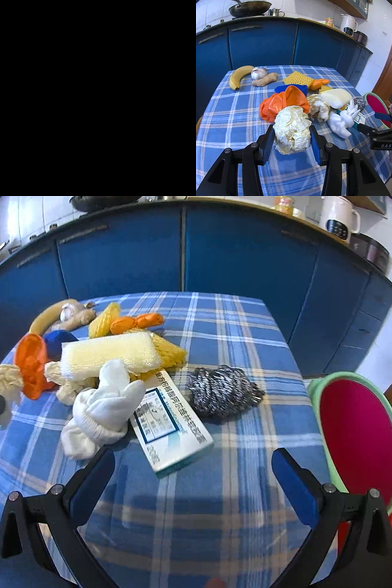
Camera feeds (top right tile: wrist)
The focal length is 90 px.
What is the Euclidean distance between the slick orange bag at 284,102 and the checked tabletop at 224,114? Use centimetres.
15.8 centimetres.
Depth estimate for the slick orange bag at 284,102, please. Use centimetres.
14.6 centimetres.
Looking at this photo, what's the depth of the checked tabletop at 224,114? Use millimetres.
175 millimetres.
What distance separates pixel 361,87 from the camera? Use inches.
49.0 inches.
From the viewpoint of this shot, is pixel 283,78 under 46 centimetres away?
Yes.
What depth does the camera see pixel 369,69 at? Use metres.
1.027 metres.
